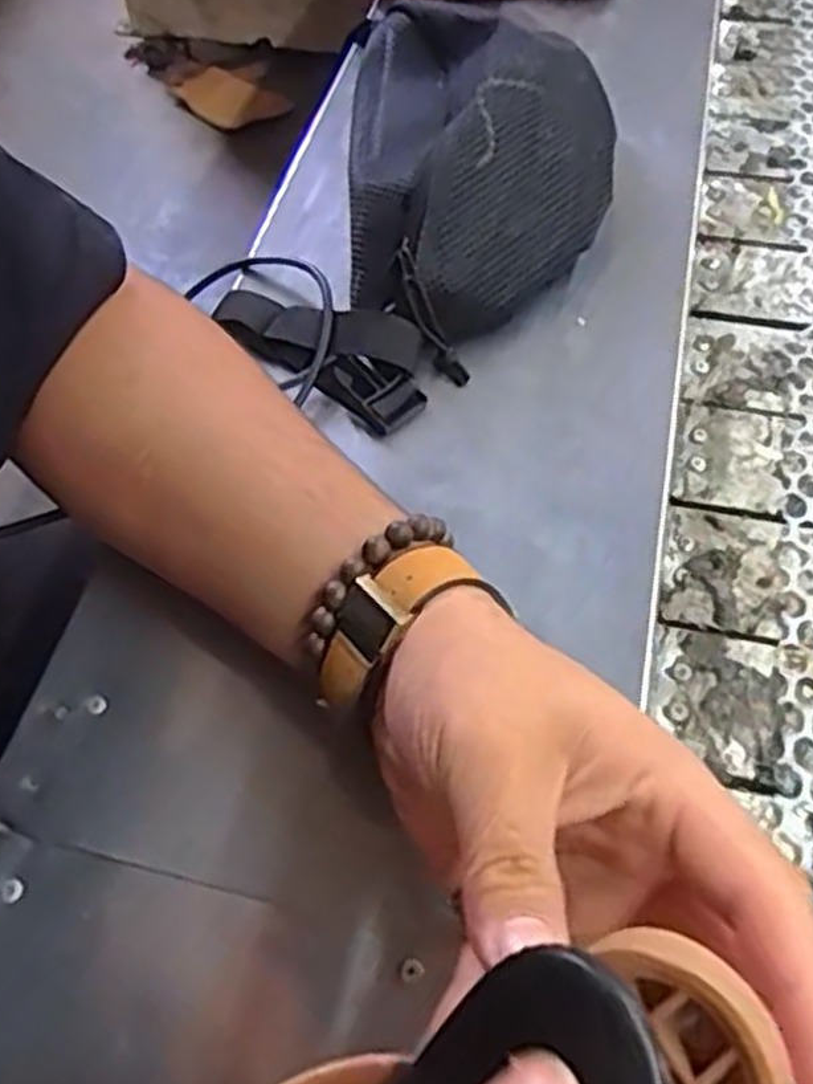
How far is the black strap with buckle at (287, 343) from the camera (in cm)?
50.1
